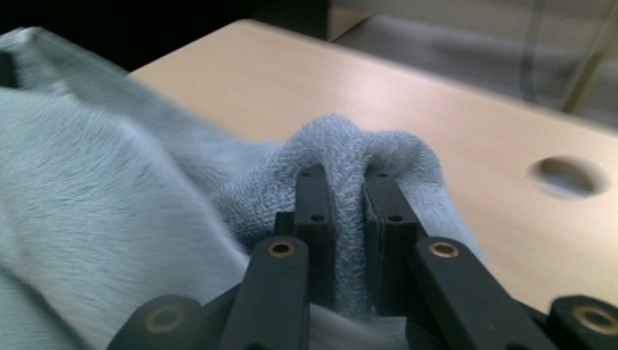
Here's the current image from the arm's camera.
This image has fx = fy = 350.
Q1. Locate the towel with one point. Return JSON.
A1. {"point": [70, 221]}

Q2. How far is the surface at column 561, row 234 away from the surface at column 567, row 252? In millimetres, please. Return JSON.
A2. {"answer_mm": 15}

Q3. i need the depth for the surface at column 334, row 97
In millimetres, please. Return JSON.
A3. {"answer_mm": 418}

